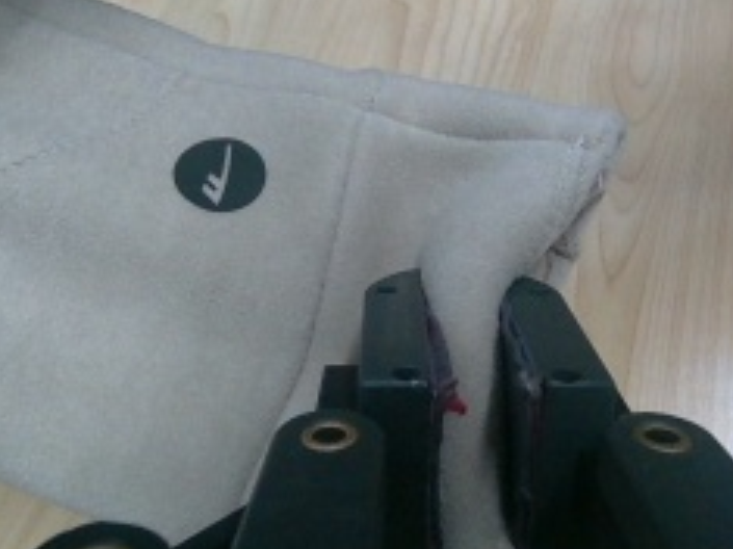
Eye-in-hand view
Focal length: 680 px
Q: Point (450, 463) to point (494, 410), how far? (Unit: centimeters)
A: 1.0 centimeters
Q: Quick one: depth of point (522, 456)?
a. 7.9 centimeters
b. 2.4 centimeters
c. 4.3 centimeters
A: a
Q: What's the z-distance of point (672, 198) from the camera?
a. 47.4 centimeters
b. 26.2 centimeters
c. 85.9 centimeters
d. 155.4 centimeters
A: b
Q: Depth comparison between point (700, 241) and point (450, 463): which is farther?
a. point (450, 463)
b. point (700, 241)
A: b
Q: camera to point (494, 410) distance pls
a. 13.2 centimeters
b. 9.1 centimeters
A: b
Q: Is point (653, 357) less than 50 centimeters away from where the picture was taken?
a. No
b. Yes
A: b
